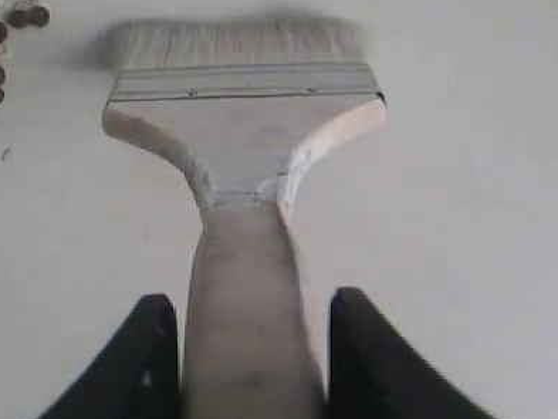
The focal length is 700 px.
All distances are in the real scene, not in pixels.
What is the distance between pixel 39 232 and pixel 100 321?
43mm

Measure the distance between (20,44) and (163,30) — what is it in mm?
59

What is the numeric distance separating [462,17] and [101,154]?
0.168m

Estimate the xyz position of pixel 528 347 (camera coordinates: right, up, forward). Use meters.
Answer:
(0.104, -0.057, 0.308)

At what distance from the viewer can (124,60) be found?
27.8cm

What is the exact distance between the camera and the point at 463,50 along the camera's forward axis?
1.015ft

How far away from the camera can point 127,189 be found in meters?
0.282

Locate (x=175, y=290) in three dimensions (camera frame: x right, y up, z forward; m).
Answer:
(-0.042, -0.032, 0.283)

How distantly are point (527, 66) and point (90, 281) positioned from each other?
21.0 cm

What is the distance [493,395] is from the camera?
11.96 inches

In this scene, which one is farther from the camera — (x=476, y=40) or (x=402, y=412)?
(x=476, y=40)

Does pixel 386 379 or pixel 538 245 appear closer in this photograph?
pixel 386 379

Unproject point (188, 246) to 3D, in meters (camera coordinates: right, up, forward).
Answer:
(-0.037, -0.015, 0.285)

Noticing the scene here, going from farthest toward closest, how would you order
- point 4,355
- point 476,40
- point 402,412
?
point 476,40
point 4,355
point 402,412

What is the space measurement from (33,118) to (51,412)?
8.45 inches

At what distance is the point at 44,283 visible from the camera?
275mm

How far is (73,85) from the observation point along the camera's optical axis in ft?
0.917

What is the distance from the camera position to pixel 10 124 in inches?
10.81

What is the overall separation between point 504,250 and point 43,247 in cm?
19.2

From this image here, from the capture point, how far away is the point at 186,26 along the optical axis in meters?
0.289

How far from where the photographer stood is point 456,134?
1.007ft

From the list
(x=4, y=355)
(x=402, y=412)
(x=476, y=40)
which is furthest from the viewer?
(x=476, y=40)

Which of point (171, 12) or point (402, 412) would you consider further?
point (171, 12)
